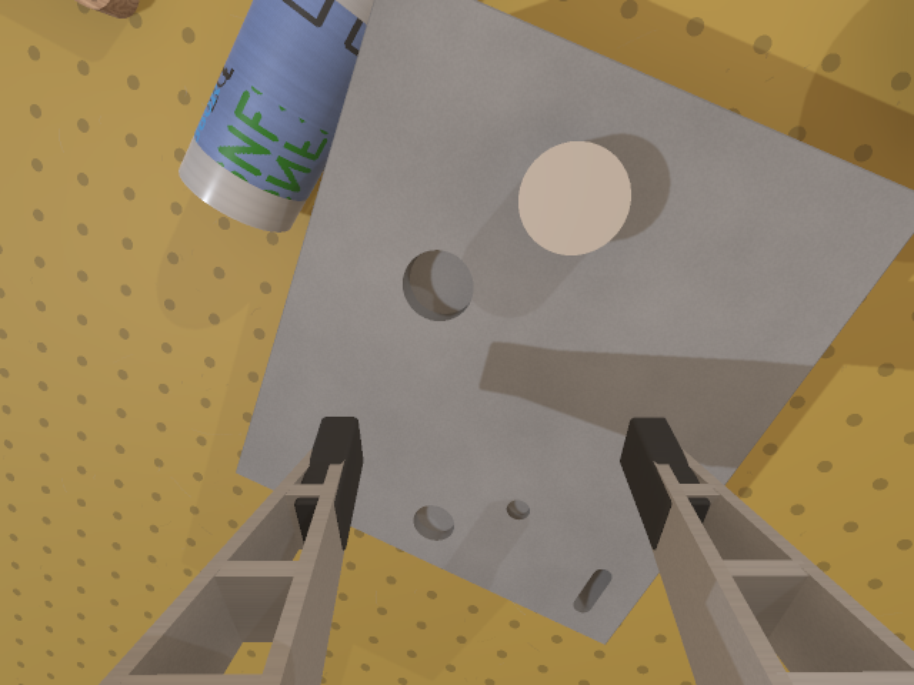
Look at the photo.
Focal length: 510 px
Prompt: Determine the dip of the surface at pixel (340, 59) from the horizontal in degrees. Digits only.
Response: 48

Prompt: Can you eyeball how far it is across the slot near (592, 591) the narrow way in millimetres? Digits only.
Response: 6

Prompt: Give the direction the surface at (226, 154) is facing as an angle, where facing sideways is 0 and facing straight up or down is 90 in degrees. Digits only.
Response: 89

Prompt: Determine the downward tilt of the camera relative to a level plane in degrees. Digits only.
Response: 69

